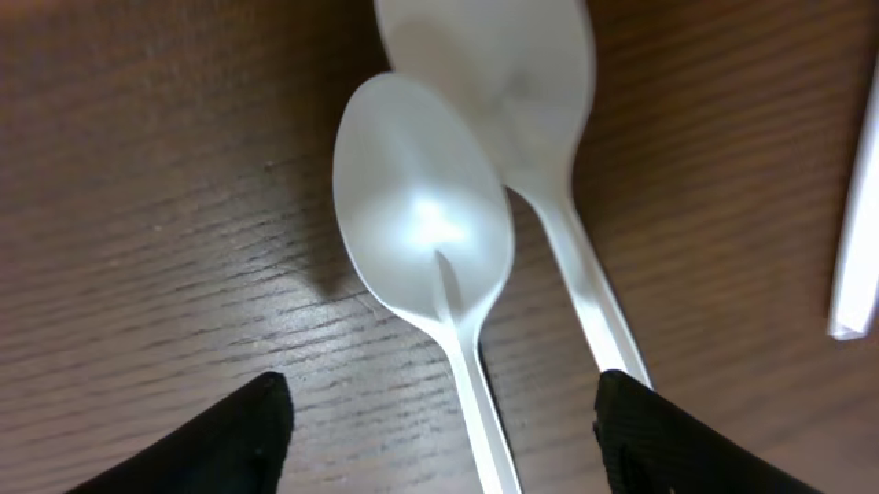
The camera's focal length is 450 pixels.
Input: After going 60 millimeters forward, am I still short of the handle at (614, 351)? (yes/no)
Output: no
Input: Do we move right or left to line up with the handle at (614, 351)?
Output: right
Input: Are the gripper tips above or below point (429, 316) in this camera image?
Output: below
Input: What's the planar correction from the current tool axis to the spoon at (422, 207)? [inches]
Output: left: 0.1, then up: 1.5
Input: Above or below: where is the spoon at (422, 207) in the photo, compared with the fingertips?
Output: above
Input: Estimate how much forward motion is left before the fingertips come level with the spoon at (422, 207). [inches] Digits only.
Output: 0.8
